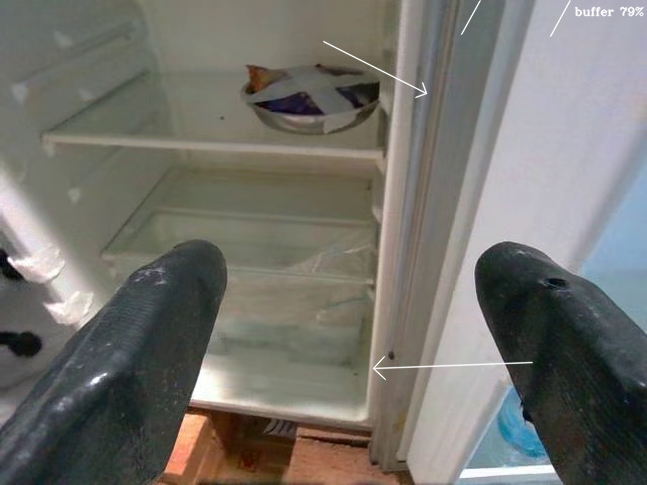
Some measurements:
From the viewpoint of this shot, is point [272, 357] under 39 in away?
yes
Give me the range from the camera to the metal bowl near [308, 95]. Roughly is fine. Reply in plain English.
Its depth is about 17 in.
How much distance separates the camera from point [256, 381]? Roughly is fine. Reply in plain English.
It's about 26 in away.
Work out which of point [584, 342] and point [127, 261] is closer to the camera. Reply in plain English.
Point [584, 342] is closer.
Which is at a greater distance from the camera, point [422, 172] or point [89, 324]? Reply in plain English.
Point [422, 172].
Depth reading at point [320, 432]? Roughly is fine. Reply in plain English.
26 in.
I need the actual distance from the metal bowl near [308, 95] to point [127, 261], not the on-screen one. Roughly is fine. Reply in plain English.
Just about 13 in.
